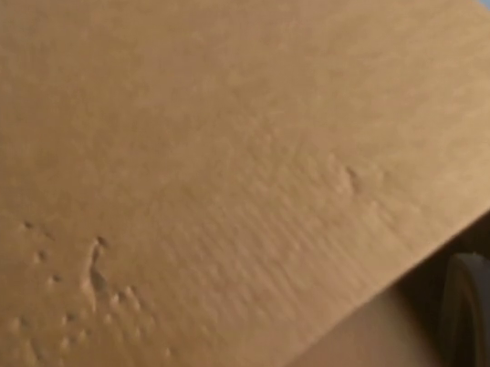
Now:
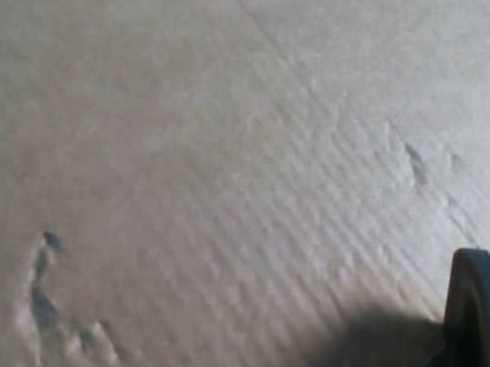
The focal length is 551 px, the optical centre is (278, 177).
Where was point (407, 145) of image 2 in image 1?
[347, 167]
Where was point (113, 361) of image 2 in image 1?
[137, 308]
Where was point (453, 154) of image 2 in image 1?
[385, 171]
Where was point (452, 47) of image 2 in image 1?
[390, 94]
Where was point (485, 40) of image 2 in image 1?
[421, 85]
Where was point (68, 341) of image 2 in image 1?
[111, 297]
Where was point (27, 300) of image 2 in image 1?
[88, 275]
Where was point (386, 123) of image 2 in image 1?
[331, 153]
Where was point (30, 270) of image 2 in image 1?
[89, 258]
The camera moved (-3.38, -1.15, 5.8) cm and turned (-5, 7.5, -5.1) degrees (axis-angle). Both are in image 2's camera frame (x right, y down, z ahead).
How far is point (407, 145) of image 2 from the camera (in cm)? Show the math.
Match in image 1: (347, 167)
Lens distortion: small
Corrected for the turn = (347, 167) rotated by (5, -7.5, 5.1) degrees = (277, 122)
Shift in x = 277 − 407 = -130 px
Pixels from centre = 277 − 278 = -1 px
Depth = (focal length × move right − pixels from centre × move ahead) ÷ shift = (551 × (-3.38) − (-1) × 5.8) ÷ (-130) = (-1862.38 − (-5.8)) ÷ (-130) = -1856.58 ÷ (-130) = 14.3 cm
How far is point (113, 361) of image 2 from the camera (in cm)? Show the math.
Match in image 1: (137, 308)
Lens distortion: small
Corrected for the turn = (137, 308) rotated by (5, -7.5, 5.1) degrees = (51, 246)
Shift in y = 246 − 361 = -115 px
Pixels from centre = 246 − 177 = 69 px
Depth = (focal length × move down − pixels from centre × move ahead) ÷ shift = (551 × (-1.15) − 69 × 5.8) ÷ (-115) = (-633.65 − 400.2) ÷ (-115) = -1033.85 ÷ (-115) = 9.0 cm
